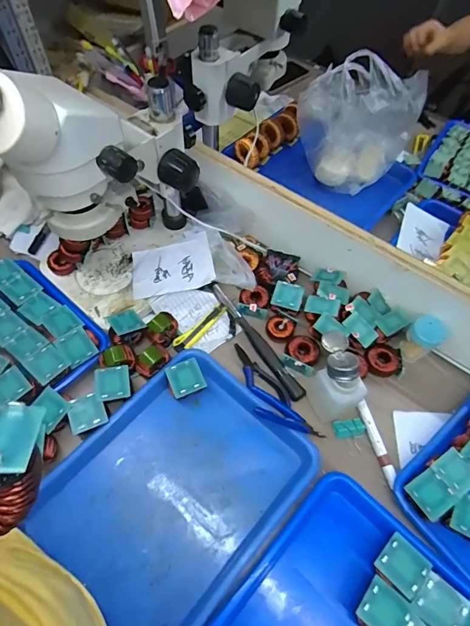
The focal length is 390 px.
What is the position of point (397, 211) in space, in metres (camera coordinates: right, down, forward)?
(0.328, -0.205, 0.787)

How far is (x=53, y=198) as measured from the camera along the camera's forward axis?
44.2 cm

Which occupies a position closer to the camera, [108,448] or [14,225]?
[108,448]

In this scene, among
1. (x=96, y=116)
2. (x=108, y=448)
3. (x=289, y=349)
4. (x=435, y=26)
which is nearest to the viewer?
(x=96, y=116)

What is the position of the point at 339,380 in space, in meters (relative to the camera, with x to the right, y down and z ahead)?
(0.132, 0.085, 0.490)

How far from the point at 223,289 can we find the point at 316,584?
1.407 feet

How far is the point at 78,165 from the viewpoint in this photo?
416 millimetres

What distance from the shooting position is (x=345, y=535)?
1.578ft

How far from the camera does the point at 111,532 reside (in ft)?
1.569

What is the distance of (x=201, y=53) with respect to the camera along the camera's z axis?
0.605 meters

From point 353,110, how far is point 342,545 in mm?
668

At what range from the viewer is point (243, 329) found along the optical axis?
0.620 metres

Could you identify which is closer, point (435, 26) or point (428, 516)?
point (428, 516)

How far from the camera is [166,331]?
1.939ft

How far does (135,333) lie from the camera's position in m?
0.579

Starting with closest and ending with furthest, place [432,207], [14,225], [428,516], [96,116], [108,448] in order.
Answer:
[96,116]
[428,516]
[108,448]
[14,225]
[432,207]

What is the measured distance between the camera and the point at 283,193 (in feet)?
2.051

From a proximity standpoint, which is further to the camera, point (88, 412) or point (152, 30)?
point (152, 30)

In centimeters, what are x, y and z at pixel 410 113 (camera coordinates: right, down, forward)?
(32.1, -36.5, 71.3)

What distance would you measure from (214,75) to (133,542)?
0.686 m

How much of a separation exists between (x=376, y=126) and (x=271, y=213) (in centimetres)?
28.6

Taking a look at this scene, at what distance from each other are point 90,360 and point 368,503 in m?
0.417

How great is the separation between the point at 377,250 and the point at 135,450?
44.2 cm
